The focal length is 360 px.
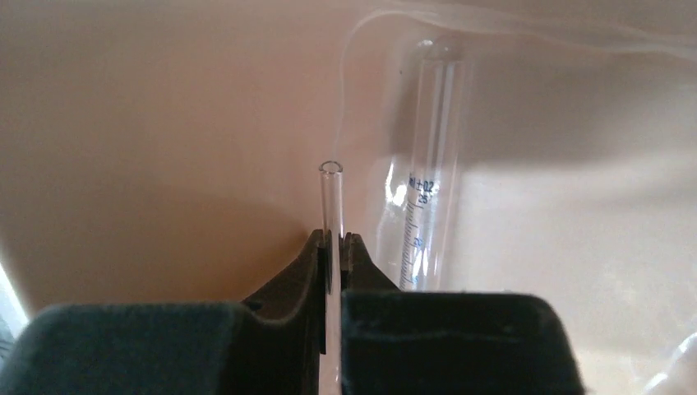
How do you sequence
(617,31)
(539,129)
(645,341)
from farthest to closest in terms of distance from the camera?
(645,341) → (539,129) → (617,31)

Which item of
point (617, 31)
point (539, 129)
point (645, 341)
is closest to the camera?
point (617, 31)

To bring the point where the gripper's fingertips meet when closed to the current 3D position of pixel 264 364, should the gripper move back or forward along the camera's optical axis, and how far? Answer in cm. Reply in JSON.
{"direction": "back", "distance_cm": 10.4}

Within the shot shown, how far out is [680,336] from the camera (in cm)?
16.1

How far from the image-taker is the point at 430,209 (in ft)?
0.581

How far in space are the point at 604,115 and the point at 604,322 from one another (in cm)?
10.3

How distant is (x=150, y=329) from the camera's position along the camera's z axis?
0.107 ft

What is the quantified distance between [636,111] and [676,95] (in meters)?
0.011

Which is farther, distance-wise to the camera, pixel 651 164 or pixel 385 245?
pixel 385 245

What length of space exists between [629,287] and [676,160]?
0.201ft

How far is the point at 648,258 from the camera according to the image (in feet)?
0.494

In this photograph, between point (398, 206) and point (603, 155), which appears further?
point (398, 206)

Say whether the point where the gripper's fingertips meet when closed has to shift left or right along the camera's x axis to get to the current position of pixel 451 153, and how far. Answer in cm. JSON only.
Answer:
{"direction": "right", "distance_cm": 5.0}

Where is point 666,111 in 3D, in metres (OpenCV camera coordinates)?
(0.111, -0.030, 0.126)

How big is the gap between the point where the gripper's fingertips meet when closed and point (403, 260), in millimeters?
55

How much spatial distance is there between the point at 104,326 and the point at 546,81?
15.5 cm

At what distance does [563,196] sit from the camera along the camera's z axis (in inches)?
6.00

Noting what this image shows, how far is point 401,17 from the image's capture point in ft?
0.475

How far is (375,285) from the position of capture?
88mm

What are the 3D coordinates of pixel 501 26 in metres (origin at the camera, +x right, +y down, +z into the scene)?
(0.057, -0.065, 0.136)

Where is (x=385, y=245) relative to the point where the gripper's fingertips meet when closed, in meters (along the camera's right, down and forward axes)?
(0.022, 0.008, 0.041)

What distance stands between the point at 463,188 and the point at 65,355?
0.518 feet

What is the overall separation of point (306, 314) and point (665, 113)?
0.144 meters

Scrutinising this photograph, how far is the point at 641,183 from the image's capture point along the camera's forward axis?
0.456ft

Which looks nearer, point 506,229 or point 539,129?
point 539,129

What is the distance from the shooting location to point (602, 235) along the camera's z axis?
0.504 feet

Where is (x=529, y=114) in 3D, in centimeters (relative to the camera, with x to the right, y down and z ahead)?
(7.1, -3.3, 14.5)
